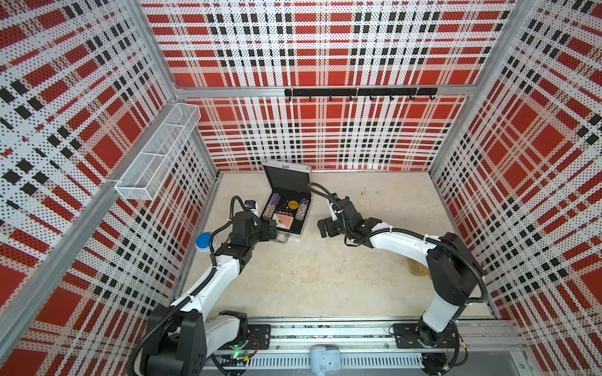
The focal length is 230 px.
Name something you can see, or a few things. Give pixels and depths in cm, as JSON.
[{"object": "white wire mesh basket", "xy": [144, 180], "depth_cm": 69.3}]
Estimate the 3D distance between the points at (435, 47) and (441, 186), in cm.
66.2
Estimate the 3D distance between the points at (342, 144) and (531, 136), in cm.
70.3
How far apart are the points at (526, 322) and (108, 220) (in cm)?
129.1
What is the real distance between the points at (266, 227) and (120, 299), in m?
0.456
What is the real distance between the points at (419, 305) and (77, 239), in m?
1.000
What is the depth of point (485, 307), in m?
0.810
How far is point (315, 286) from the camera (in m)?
0.859
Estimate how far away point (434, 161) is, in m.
1.218
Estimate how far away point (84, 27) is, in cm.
57.1
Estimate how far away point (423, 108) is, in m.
0.993
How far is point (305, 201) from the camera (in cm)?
105.8
